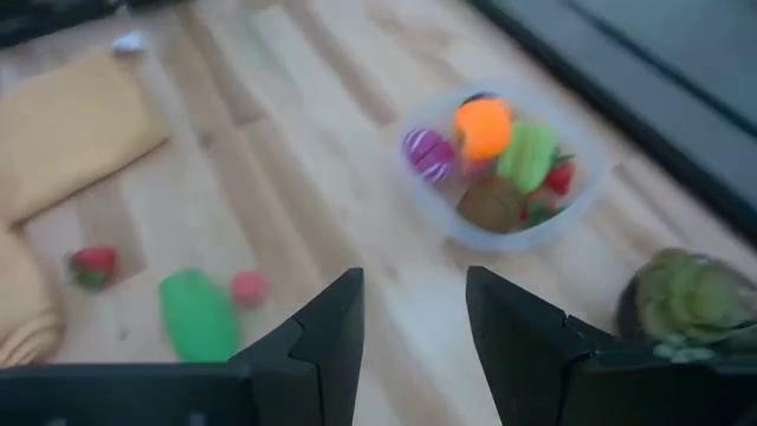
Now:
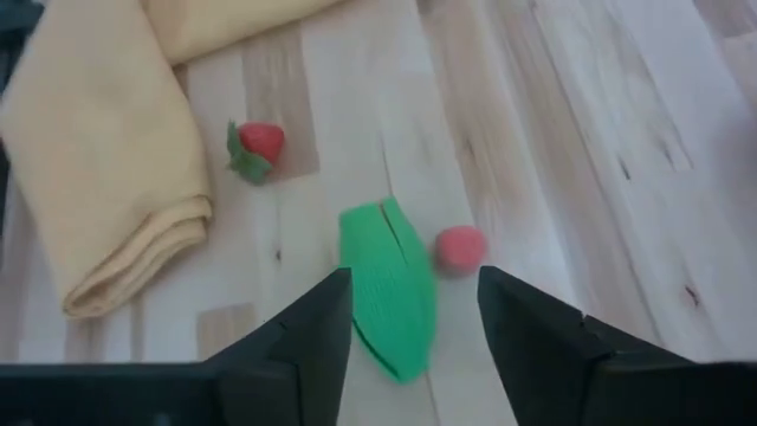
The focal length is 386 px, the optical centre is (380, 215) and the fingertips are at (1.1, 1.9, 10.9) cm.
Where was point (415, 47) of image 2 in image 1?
[202, 173]
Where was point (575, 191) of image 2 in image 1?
[318, 234]
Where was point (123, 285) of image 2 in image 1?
out of view
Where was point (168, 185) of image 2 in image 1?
[19, 308]
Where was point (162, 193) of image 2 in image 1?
[15, 314]
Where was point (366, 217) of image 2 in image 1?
[175, 282]
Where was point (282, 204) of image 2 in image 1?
[120, 298]
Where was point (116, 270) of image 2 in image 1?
out of view
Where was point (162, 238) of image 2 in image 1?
[21, 347]
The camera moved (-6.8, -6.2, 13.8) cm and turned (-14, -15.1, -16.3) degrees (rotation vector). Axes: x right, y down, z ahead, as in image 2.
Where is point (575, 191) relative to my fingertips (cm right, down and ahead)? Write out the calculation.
In image 1: (318, 234)
Lens distortion: small
Corrected for the turn = (318, 234) rotated by (14, 15.1, 16.3) degrees = (430, 136)
Parallax in x = 430 - 575 = -145 px
Pixels from centre = 430 - 380 = 50 px
Depth = (focal length · move right - pixels from centre · move ahead) / parallax = (386 · (-6.8) - 50 · 13.8) / (-145) = (-2624.8 - 690) / (-145) = -3314.8 / (-145) = 22.9 cm
Right of the camera = (x - centre x) · depth / focal length = (575 - 380) · 22.9 / 386 = 11.6 cm
Down from the camera = (y - centre y) · depth / focal length = (191 - 215) · 22.9 / 386 = -1.4 cm
Offset = (right, down, depth) - fingertips = (11.6, -1.4, 22.9) - (1.1, 1.9, 10.9) = (10.5, -3.3, 12.0) cm
Between the fingers? no
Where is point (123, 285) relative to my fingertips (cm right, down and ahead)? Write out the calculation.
In image 1: out of view, so can't triangulate
Depth ≈ 23.1 cm
Right of the camera ≈ -15.5 cm
Down from the camera ≈ 4.3 cm
Offset = (right, down, depth) - fingertips = (-15.5, 4.3, 23.1) - (1.1, 1.9, 10.9) = (-16.6, 2.4, 12.2) cm
Between the fingers? no
